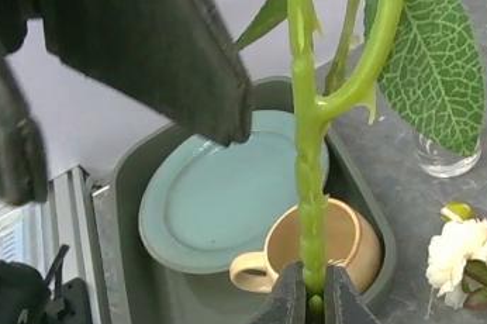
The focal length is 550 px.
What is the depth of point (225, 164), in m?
0.635
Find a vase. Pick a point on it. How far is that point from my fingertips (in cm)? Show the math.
Where the fingertips would meet: at (318, 279), depth: about 14.9 cm
Vase: at (438, 162), depth: about 57.8 cm
Forward = object depth - fingertip depth = 57.8 - 14.9 = 42.9 cm
Right of the fingertips: about 12.0 cm
Down from the fingertips: about -6.3 cm
Total distance = sqrt(forward^2 + right^2 + down^2) = sqrt(42.9^2 + 12.0^2 + (-6.3)^2) = 45.0 cm
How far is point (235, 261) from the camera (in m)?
0.491
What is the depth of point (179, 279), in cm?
59.5
